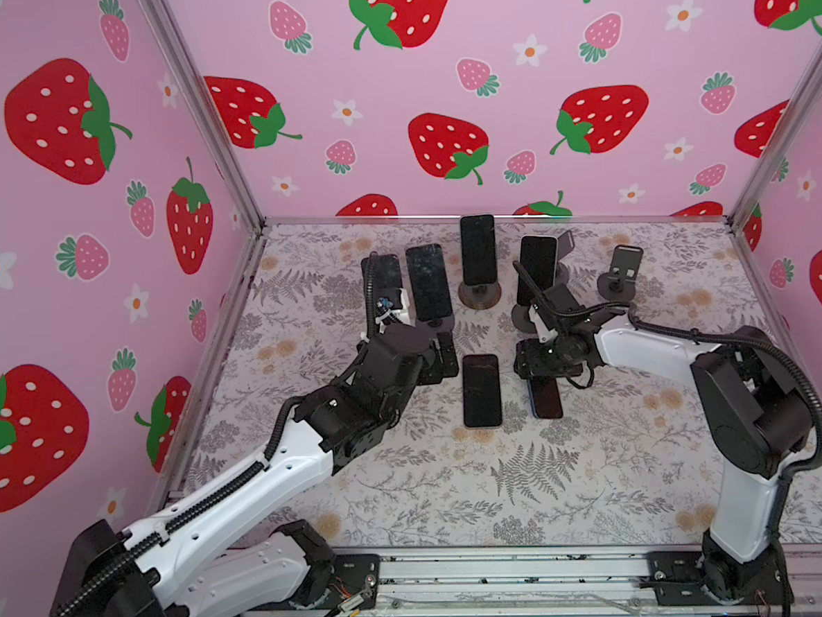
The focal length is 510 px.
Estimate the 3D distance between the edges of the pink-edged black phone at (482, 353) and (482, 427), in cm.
14.1
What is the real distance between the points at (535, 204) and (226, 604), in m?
0.96
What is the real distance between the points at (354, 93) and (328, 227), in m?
0.35
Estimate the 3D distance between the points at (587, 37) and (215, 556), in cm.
94.7
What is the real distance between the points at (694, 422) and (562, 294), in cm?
37.5
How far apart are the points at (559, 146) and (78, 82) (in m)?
0.85
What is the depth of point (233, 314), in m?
1.09
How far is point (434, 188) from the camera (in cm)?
119.5
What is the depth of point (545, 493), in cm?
83.9
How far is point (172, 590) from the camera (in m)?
0.41
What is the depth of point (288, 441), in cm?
51.8
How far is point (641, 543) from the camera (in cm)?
79.3
